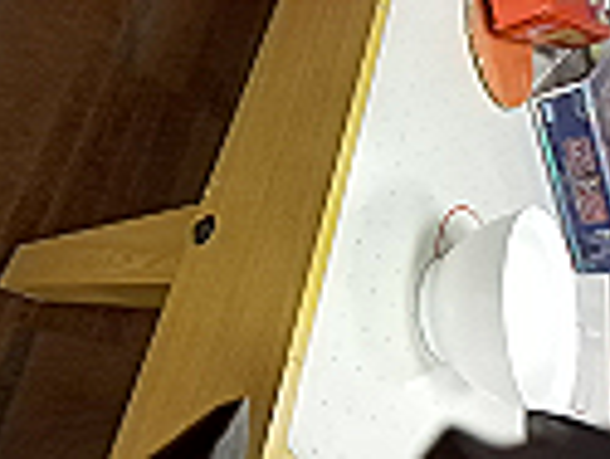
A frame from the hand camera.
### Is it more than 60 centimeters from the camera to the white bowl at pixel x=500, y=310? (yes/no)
no

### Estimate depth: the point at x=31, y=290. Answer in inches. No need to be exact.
27 inches

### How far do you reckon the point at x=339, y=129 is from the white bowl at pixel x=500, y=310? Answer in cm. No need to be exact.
15 centimeters

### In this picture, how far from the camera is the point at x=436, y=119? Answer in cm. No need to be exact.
39 centimeters

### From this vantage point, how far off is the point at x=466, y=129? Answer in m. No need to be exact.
0.43 meters

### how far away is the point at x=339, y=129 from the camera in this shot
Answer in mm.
273 millimeters

